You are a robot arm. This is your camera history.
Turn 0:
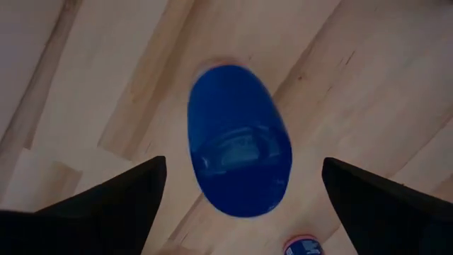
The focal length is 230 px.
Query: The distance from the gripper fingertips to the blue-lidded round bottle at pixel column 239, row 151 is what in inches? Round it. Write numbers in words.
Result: one inch
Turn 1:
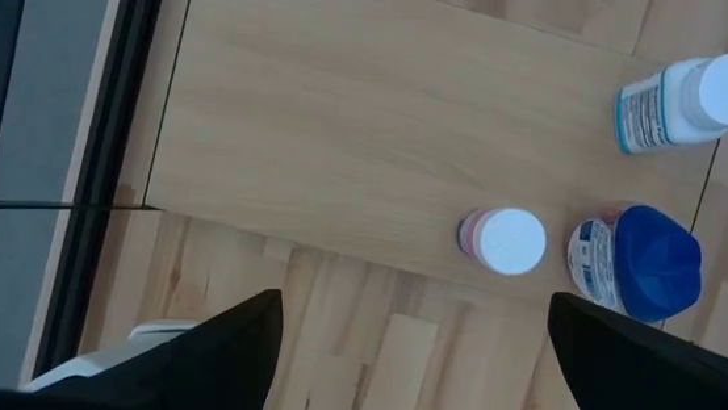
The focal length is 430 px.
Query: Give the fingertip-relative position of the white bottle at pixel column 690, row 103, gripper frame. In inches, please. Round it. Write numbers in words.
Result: right by six inches, up by two inches, forward by six inches
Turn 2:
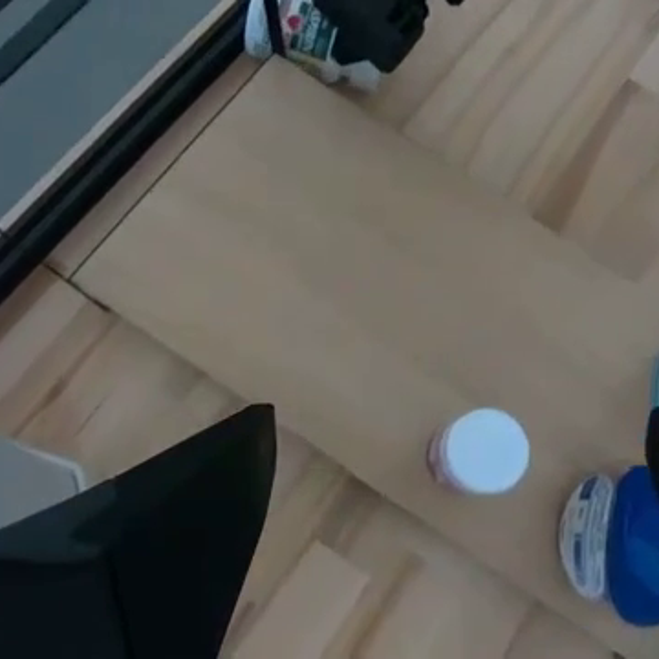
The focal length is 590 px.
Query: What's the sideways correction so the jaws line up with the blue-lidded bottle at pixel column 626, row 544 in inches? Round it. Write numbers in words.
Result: right by three inches
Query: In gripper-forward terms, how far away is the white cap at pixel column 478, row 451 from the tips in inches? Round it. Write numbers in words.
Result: five inches
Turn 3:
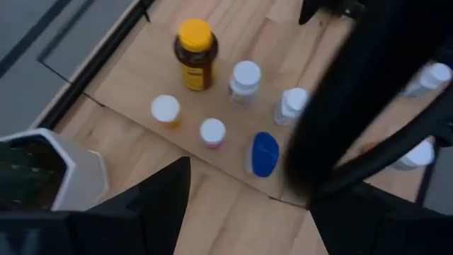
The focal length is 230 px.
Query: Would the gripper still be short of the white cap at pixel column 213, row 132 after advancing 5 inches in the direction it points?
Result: yes
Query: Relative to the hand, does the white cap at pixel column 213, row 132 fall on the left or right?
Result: left
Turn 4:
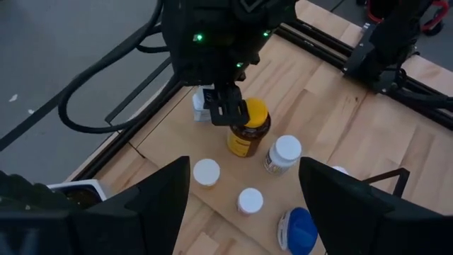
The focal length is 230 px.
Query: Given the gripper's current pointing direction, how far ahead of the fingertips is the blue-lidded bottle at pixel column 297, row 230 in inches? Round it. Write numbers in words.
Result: six inches
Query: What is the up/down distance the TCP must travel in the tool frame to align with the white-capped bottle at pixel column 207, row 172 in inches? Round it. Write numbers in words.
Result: down by six inches
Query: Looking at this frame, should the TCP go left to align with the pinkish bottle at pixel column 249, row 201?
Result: no
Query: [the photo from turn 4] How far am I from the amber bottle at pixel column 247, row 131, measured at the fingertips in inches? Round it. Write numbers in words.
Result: ten inches
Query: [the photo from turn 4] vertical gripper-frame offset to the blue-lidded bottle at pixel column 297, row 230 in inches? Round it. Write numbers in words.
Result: down by eight inches
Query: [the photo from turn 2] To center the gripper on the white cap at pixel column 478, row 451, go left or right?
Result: right
